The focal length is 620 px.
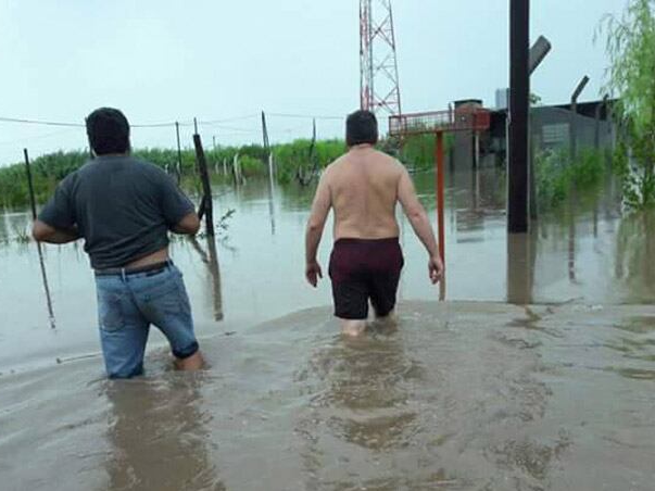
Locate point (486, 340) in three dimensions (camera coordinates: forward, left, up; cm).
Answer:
(437, -111, -66)

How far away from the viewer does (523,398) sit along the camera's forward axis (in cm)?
331

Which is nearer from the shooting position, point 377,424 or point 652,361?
point 377,424

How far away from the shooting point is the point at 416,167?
26.2 meters

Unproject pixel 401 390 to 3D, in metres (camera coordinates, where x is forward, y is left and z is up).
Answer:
(3.53, -0.42, -0.82)

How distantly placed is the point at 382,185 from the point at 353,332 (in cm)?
106

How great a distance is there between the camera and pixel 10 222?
16587mm

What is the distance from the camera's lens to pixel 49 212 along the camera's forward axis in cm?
366

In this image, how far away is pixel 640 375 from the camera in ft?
11.7

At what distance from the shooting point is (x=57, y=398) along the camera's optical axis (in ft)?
12.5

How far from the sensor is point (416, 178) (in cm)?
2335

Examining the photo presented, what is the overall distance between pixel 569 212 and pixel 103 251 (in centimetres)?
919

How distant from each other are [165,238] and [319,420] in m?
1.49

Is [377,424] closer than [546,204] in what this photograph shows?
Yes

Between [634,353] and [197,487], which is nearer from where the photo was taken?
[197,487]

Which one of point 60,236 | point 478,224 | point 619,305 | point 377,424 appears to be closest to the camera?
point 377,424

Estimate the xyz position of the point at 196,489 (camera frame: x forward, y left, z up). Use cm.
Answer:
(260, 55, -102)

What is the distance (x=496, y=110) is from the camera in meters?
24.9

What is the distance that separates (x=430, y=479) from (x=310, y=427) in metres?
0.77

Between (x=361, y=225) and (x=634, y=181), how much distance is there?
7.80 metres

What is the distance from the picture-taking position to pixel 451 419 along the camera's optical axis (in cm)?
309

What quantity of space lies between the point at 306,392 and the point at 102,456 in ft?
3.85

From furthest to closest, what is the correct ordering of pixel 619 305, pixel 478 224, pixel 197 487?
pixel 478 224 > pixel 619 305 > pixel 197 487
